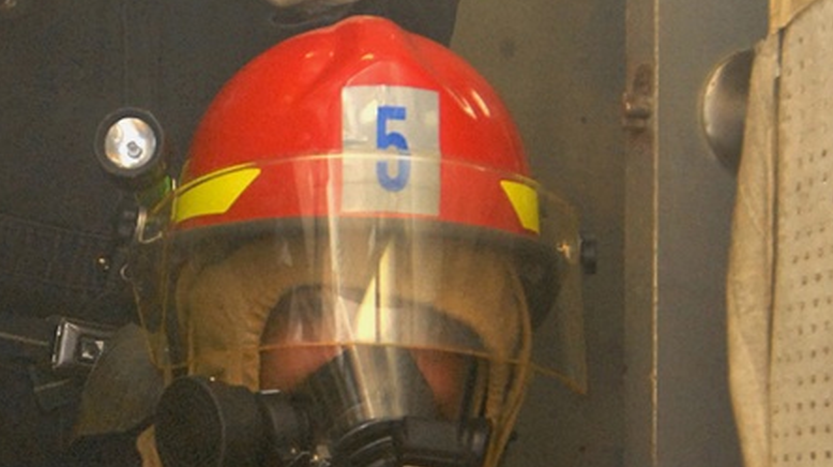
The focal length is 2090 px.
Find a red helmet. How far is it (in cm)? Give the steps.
Pixel: (376, 177)
Edge pixels: (201, 119), (575, 241)
Size in pixels = √((575 - 201)² + (241 - 119)²) = 393 px
Real size ≈ 28.2 cm
Depth = focal length × real size / size in pixels = 2090 × 28.2 / 393 = 150.0 cm
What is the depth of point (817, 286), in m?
1.153
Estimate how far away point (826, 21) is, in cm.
114.8
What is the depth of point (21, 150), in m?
1.789
